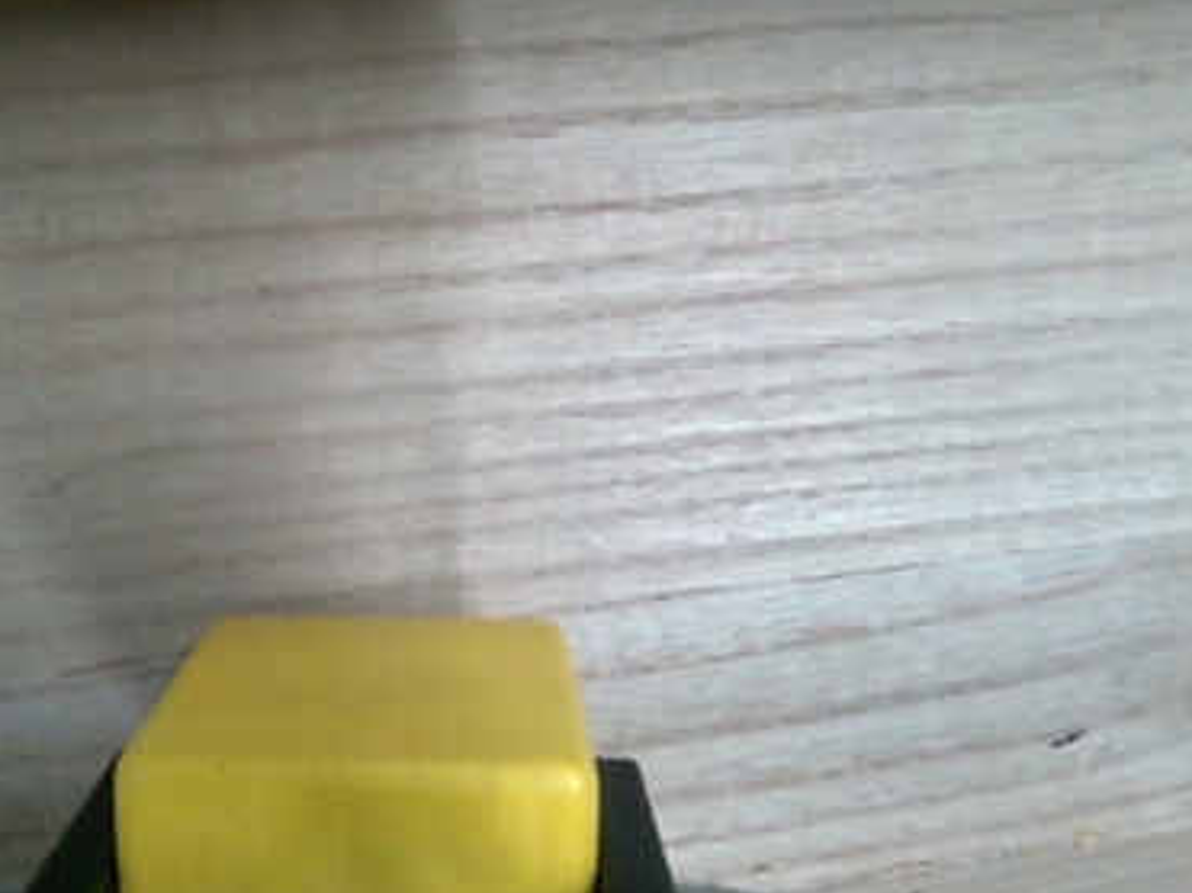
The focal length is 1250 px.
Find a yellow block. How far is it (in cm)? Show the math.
Pixel: (351, 801)
Opposite edges: (120, 880), (592, 880)
Apparent size = 592 − 120 = 472 px
Actual size ≈ 4.7 cm
Depth = focal length × actual size ÷ apparent size = 1250 × 4.7 ÷ 472 = 12.4 cm
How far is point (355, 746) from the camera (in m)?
0.128
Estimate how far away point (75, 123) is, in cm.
18.9
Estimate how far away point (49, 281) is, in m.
0.191
